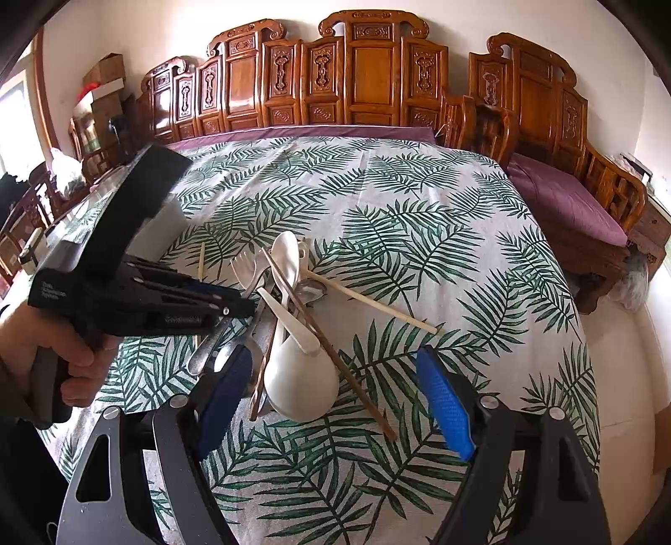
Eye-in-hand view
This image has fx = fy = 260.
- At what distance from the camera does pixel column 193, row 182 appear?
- 45.7 centimeters
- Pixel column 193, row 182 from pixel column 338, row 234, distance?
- 37.2 centimeters
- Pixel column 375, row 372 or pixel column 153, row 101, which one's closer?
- Pixel column 375, row 372
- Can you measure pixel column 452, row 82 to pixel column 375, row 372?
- 129.0 centimeters
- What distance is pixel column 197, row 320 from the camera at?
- 13.0 centimeters
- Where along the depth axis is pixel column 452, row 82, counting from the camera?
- 82.8 centimeters
